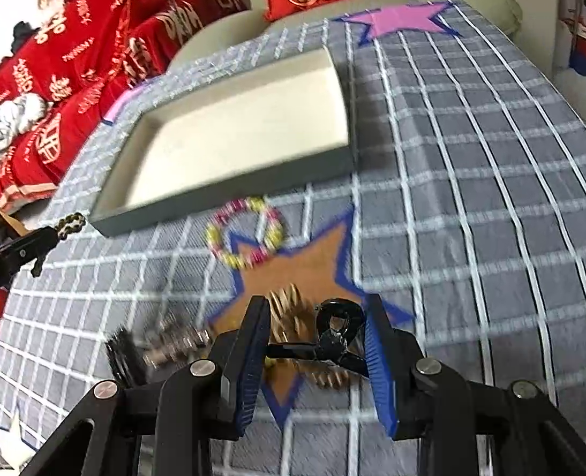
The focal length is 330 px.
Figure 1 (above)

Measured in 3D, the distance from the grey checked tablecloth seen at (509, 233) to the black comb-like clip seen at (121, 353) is 0.32 metres.
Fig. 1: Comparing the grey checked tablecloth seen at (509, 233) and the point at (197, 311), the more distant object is the point at (197, 311).
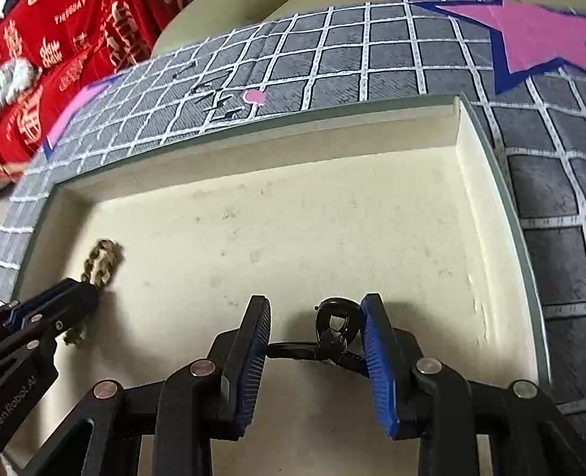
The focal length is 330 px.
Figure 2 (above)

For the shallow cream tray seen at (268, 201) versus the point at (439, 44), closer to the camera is the shallow cream tray seen at (268, 201).
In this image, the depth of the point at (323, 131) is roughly 0.16 metres.
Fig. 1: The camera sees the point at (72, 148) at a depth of 1.26 metres.
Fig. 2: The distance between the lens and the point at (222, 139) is 0.17 metres.
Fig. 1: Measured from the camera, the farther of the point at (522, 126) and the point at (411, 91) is the point at (411, 91).
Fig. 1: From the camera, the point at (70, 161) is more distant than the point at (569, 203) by 1.14 metres.
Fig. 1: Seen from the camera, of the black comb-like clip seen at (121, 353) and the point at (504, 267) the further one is the black comb-like clip seen at (121, 353).
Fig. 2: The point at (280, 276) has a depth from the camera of 0.15 metres.
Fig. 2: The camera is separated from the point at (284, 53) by 0.26 metres.
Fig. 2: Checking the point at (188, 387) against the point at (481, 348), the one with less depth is the point at (188, 387).
